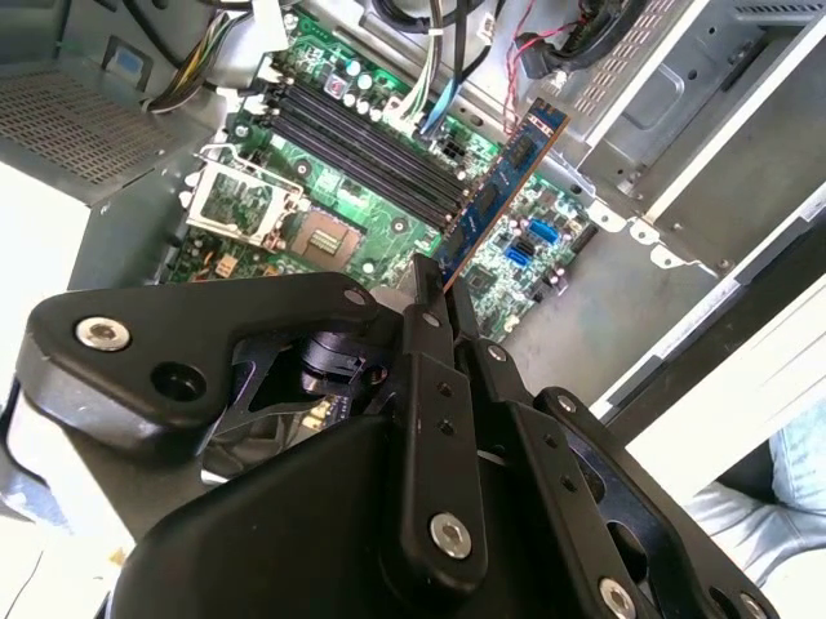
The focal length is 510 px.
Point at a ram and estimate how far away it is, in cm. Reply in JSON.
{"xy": [507, 187], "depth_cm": 14.4}
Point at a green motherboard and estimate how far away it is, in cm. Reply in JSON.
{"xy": [373, 237], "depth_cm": 36.1}
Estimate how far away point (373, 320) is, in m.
0.116
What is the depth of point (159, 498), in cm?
6.5
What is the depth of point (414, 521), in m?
0.062
